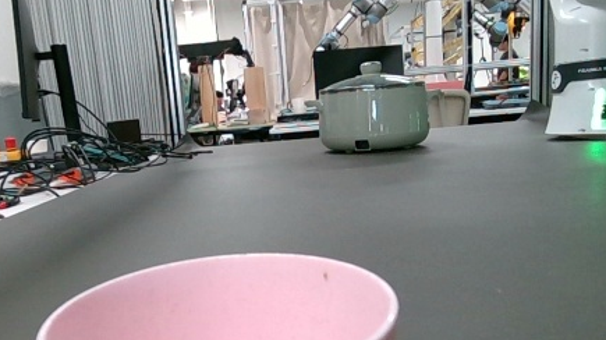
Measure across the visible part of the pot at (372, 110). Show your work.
True size ≈ 23.4 cm
Edges: (319, 111), (427, 100)
Size in the image = √((427 - 319)² + (111 - 100)²) = 109 px
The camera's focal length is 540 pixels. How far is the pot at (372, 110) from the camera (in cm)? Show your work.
Depth = focal length × true size / size in the image = 540 × 23.4 / 109 = 115.9 cm
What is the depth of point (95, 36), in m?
2.95
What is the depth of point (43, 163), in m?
1.35
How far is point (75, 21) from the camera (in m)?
2.95
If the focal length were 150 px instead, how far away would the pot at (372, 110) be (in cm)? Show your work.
Depth = focal length × true size / size in the image = 150 × 23.4 / 109 = 32.2 cm
